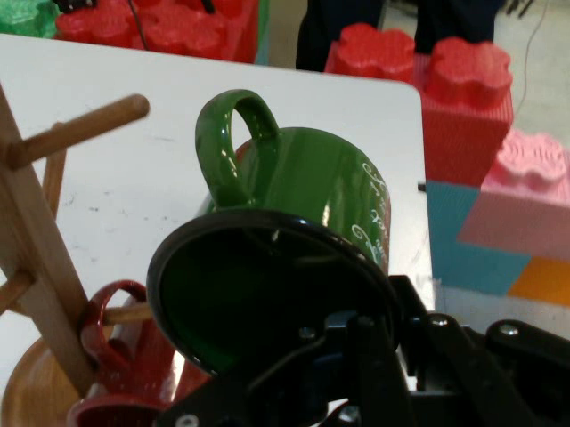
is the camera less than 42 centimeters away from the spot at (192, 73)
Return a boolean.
false

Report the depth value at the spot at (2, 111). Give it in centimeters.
Estimated at 20.6 centimeters.

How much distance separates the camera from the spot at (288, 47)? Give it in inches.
About 61.9 inches.

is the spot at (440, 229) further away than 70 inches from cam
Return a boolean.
false

